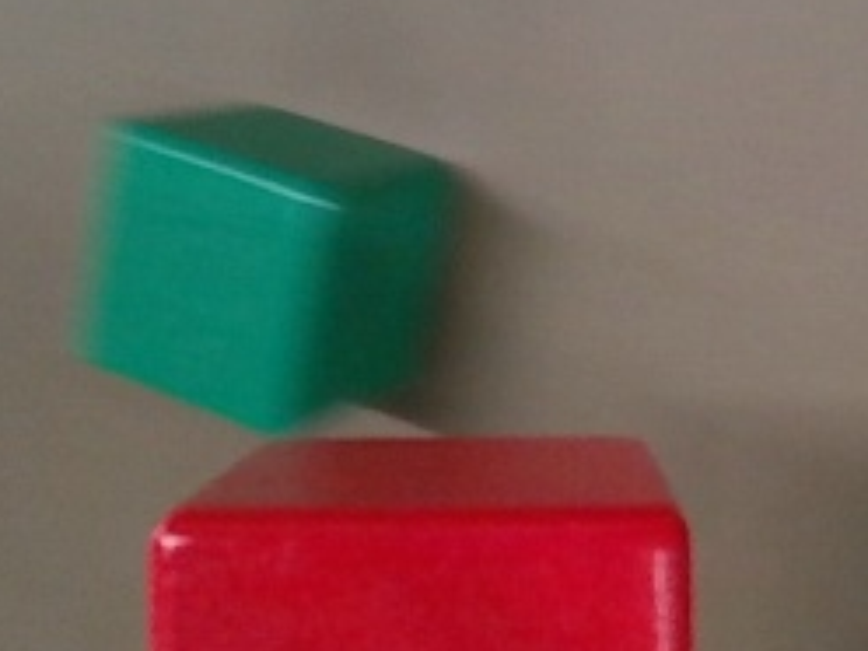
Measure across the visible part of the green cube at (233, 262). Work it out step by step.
Real span ≈ 7.0 cm
Edges: (90, 227), (440, 314)
Span in pixels = sqrt((440 - 90)^2 + (314 - 227)^2) = 361 px
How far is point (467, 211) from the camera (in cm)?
27.1
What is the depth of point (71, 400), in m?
0.32
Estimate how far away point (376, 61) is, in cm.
27.4
